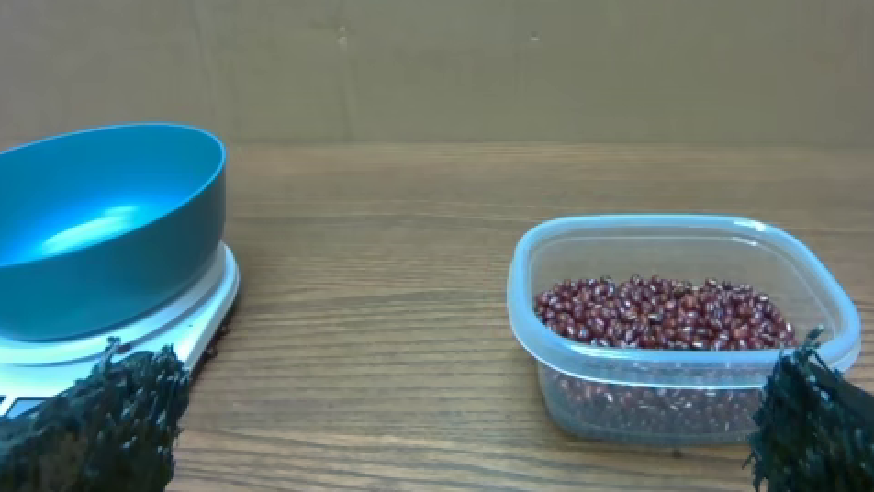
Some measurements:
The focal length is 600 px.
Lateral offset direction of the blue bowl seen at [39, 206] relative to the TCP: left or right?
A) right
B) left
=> B) left
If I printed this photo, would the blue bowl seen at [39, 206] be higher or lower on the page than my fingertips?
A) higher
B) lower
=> A) higher
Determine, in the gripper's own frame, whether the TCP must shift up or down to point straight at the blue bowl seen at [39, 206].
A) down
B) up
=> A) down
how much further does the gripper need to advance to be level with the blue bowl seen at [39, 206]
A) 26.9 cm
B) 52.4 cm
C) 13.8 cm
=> A) 26.9 cm
